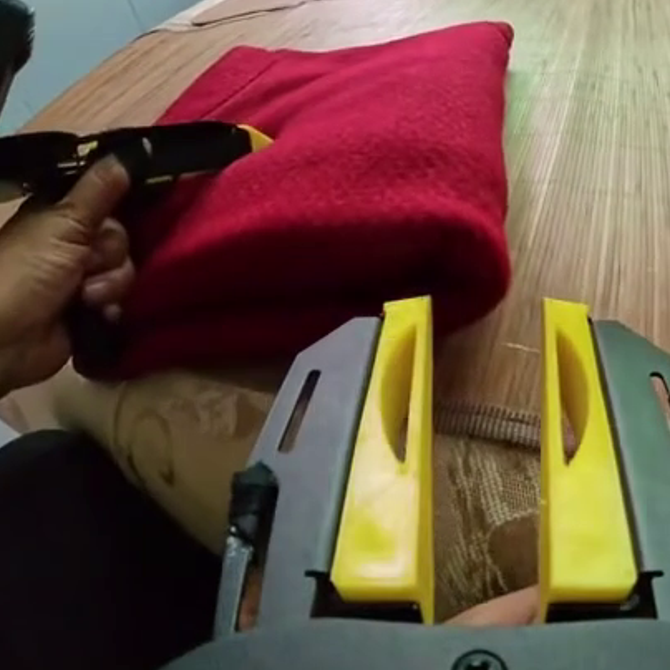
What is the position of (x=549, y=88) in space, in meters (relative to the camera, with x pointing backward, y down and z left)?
(-0.397, -0.258, -0.206)

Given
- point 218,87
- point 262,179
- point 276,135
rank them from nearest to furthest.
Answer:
point 262,179 → point 276,135 → point 218,87

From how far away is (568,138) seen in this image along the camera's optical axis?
1.096ft

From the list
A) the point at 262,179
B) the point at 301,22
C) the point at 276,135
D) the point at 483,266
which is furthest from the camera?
the point at 301,22

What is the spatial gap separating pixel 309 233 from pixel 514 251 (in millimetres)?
133

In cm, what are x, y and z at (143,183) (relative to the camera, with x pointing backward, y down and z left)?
(-28.3, -9.3, 12.7)

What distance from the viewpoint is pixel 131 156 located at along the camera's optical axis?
276 mm

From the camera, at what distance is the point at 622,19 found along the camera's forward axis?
1.576 feet

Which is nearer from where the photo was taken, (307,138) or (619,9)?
(307,138)

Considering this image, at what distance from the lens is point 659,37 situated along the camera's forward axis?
427 millimetres

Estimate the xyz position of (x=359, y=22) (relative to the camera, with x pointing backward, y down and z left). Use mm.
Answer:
(-698, -532, -8)

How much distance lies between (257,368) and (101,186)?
0.15 metres

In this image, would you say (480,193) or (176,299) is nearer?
(480,193)

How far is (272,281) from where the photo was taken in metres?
0.26

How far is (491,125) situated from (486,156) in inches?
1.71

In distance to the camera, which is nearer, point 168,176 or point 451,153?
point 451,153

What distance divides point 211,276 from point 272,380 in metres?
0.07

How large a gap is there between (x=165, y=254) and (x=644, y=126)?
1.317 feet

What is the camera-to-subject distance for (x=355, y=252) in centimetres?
23.0

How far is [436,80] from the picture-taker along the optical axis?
0.29 m

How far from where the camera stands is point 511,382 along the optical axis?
0.22 meters

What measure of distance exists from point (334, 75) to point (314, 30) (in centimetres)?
47.8

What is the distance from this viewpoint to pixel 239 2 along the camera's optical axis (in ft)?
3.73
